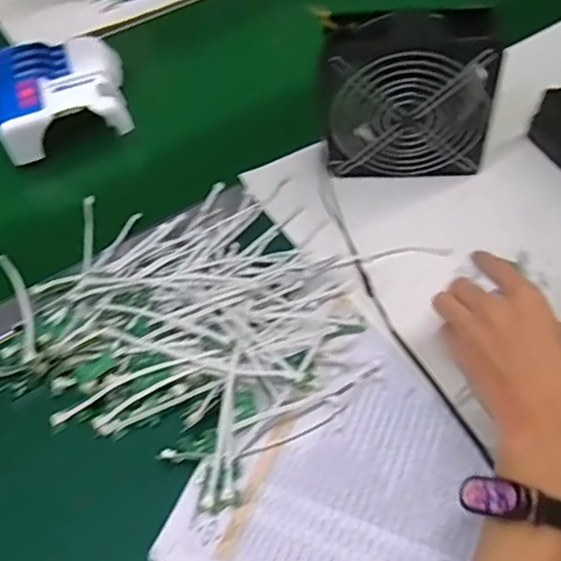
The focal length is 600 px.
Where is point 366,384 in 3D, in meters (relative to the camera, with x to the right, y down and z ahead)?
(0.065, 0.078, 0.450)

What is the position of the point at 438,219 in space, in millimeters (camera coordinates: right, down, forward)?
(170, -66, 639)

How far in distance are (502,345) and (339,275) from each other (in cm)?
16.7

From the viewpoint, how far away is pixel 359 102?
0.526m

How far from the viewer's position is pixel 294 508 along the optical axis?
15.94 inches

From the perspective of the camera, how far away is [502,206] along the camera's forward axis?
59.4 centimetres

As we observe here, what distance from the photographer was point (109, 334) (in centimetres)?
48.0

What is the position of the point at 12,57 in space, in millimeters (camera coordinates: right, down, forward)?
(-313, -260, 699)

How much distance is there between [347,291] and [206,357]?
13.0cm

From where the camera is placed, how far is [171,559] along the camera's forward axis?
39.0 cm

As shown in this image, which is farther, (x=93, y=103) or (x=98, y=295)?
(x=93, y=103)

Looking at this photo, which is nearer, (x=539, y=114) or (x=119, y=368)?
(x=119, y=368)

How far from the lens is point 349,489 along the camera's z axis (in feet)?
1.339

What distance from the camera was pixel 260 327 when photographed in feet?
1.624

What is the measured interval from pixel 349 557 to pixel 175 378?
177mm

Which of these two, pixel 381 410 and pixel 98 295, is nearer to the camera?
pixel 381 410

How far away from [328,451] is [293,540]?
0.065 metres

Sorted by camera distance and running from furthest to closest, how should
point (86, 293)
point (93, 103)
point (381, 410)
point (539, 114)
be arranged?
point (93, 103), point (539, 114), point (86, 293), point (381, 410)

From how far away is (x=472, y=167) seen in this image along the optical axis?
22.67 inches

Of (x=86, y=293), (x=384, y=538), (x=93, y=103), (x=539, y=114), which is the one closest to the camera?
(x=384, y=538)

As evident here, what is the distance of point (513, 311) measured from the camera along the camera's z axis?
15.06 inches

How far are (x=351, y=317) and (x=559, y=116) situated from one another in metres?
0.285

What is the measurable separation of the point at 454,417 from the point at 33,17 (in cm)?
82.5
